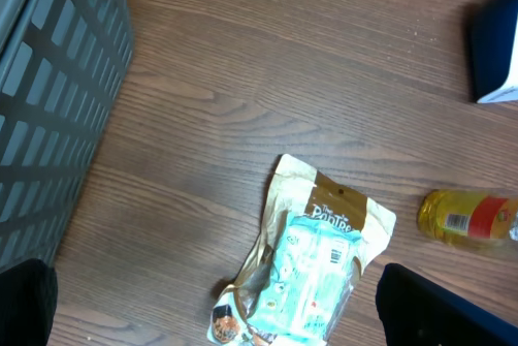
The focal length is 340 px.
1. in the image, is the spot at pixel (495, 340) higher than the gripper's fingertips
No.
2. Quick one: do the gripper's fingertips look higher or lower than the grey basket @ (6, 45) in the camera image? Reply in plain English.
In the camera image, the gripper's fingertips appear lower than the grey basket @ (6, 45).
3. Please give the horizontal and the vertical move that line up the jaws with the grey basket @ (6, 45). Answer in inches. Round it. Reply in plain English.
Just 3 in to the left and 2 in up.
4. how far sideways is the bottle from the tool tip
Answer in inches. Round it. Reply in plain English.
My estimate is 10 in to the right.
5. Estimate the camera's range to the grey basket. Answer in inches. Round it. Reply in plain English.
It's about 5 in away.
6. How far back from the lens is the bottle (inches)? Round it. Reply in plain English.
That's 12 in.
